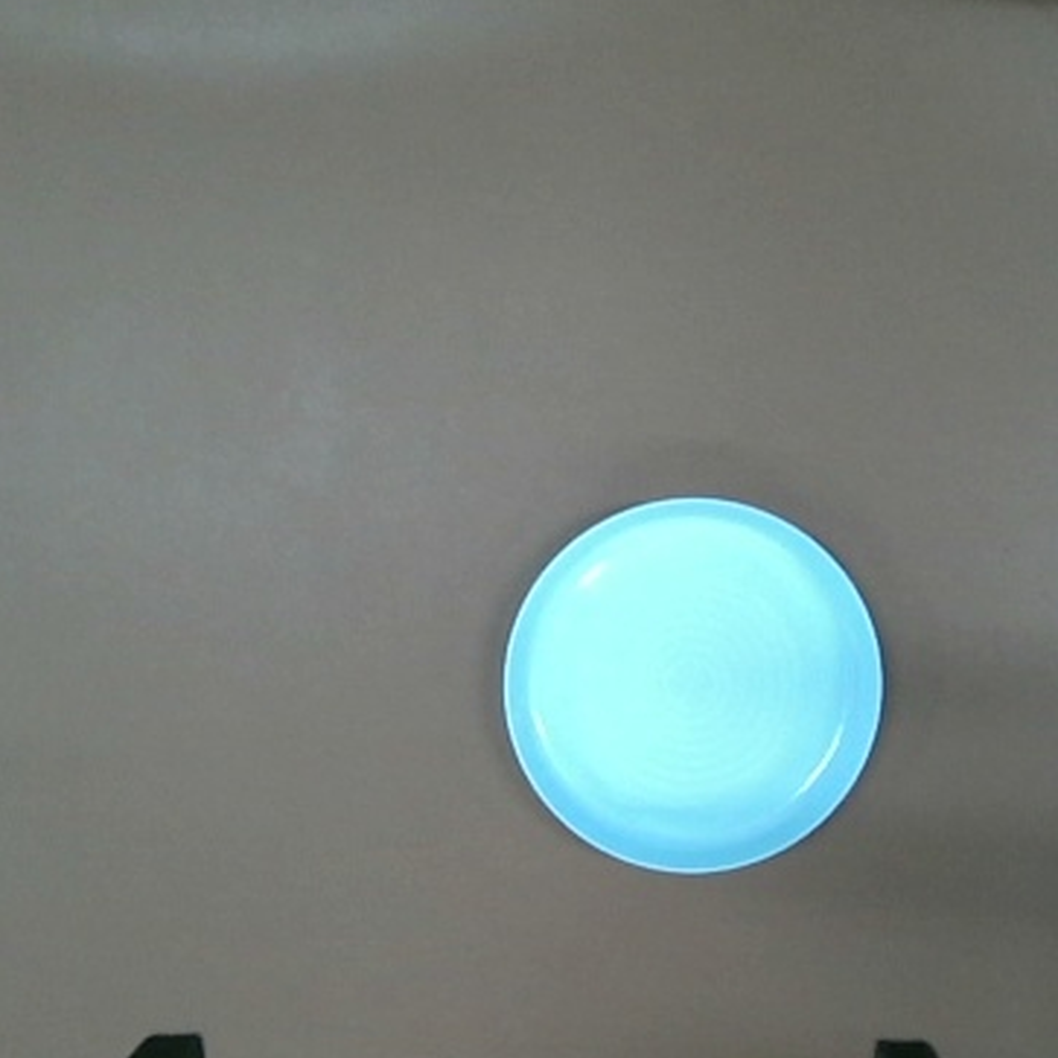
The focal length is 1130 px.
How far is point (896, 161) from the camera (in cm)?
54.9
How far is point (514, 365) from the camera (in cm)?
56.5
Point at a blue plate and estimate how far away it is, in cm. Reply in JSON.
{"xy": [695, 689], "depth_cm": 57.2}
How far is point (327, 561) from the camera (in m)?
0.578
